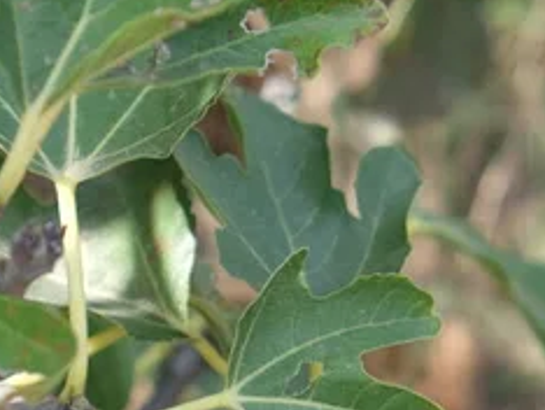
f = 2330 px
<question>The sunlit leaf at <331, 378> to the leaf stem at <73, 290>, how far? Give it in cm.</question>
<answer>5.3 cm</answer>
<question>How far into the scene is the leaf stem at <73, 290>, counting from the camera? Give it in cm.</question>
<answer>45.5 cm</answer>
<question>The surface at <264, 245> and the sunlit leaf at <331, 378>: which is further from the camera?</question>
<answer>the surface at <264, 245></answer>
